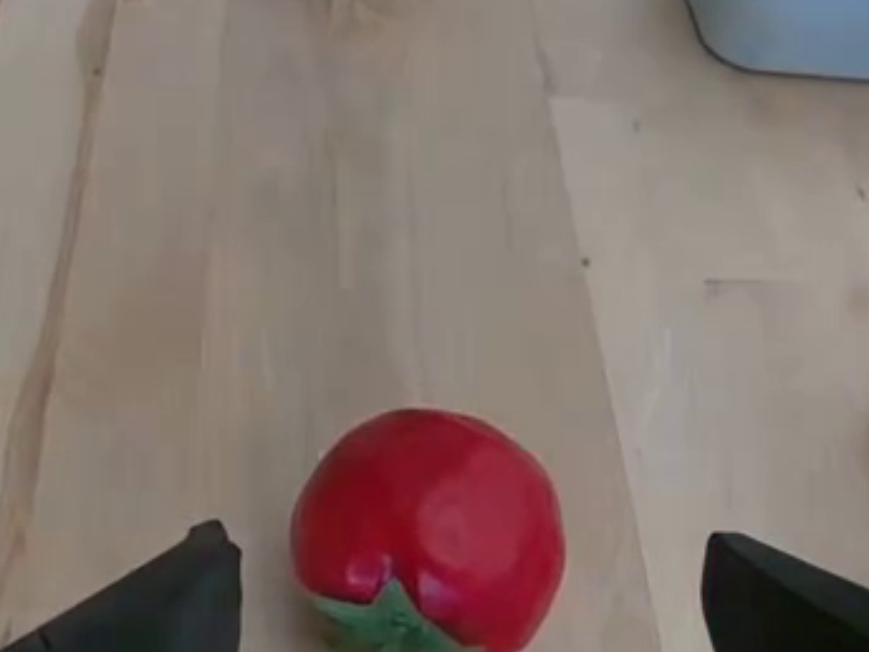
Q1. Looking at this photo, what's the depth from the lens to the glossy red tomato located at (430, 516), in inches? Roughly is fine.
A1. 7 in.

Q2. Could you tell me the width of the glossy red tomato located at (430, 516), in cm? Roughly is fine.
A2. 7 cm.

